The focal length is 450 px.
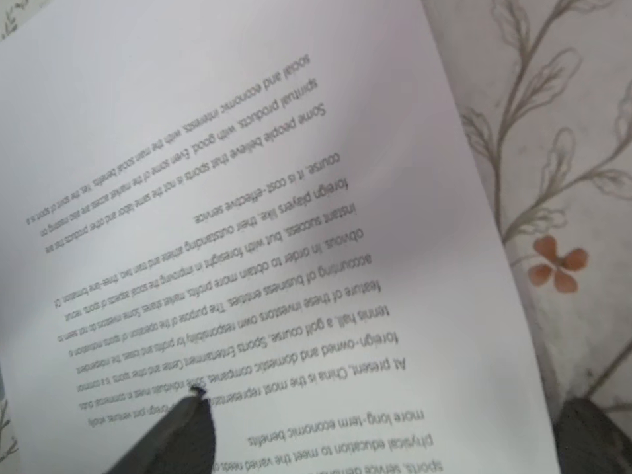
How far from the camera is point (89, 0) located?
15.8cm

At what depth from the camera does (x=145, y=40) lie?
0.15m

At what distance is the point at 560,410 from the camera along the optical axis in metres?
0.10

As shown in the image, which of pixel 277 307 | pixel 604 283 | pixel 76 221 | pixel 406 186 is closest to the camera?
pixel 604 283

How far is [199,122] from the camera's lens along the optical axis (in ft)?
0.46

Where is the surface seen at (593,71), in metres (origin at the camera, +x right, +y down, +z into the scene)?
(0.057, -0.031, 0.079)

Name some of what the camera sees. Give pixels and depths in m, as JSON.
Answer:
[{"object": "files", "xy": [203, 95], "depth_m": 0.138}]

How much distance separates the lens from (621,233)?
0.272ft

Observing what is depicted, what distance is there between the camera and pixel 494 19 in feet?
0.29

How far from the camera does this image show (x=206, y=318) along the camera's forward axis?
154 mm

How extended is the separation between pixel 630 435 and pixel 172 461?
0.09 meters

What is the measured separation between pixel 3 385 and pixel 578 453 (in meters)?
0.24

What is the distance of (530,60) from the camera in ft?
0.28

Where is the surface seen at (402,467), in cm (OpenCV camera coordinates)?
(2.4, 5.6, 12.4)

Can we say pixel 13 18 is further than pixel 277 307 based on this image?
Yes

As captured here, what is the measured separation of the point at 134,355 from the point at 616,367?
0.15 meters

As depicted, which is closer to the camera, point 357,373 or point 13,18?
point 357,373

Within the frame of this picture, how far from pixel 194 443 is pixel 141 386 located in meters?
0.09
